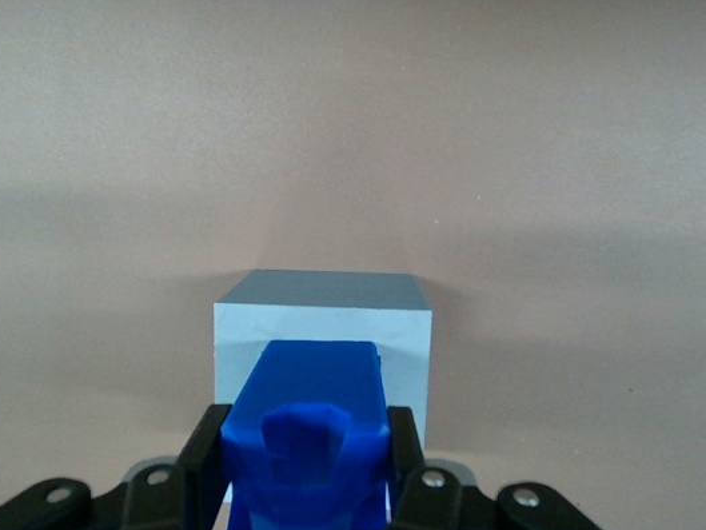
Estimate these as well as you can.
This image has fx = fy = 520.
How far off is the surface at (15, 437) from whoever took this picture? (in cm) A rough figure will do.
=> 30 cm
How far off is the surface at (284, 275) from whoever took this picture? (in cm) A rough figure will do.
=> 27 cm
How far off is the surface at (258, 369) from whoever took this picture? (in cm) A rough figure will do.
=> 17 cm
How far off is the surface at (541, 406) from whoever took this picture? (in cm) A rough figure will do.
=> 30 cm
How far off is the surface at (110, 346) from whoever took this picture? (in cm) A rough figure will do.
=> 29 cm
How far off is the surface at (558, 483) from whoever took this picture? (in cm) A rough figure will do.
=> 31 cm
